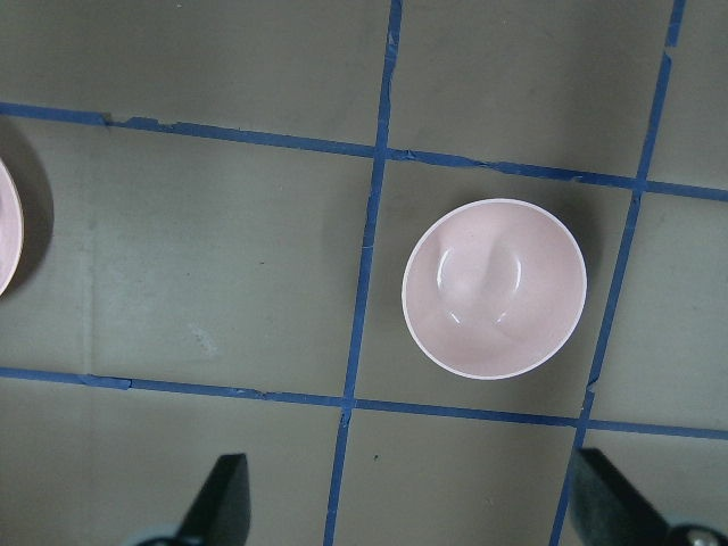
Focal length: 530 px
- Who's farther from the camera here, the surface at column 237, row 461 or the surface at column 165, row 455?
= surface at column 165, row 455
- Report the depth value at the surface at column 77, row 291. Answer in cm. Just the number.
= 47.2
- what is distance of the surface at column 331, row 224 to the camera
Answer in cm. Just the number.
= 47.0
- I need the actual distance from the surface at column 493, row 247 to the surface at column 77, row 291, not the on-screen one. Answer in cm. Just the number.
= 37.6
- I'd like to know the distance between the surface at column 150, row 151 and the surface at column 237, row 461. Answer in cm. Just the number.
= 37.5
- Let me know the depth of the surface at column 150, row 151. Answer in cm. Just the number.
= 44.8
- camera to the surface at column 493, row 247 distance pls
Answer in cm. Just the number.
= 47.7
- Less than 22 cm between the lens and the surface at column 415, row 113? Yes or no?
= no
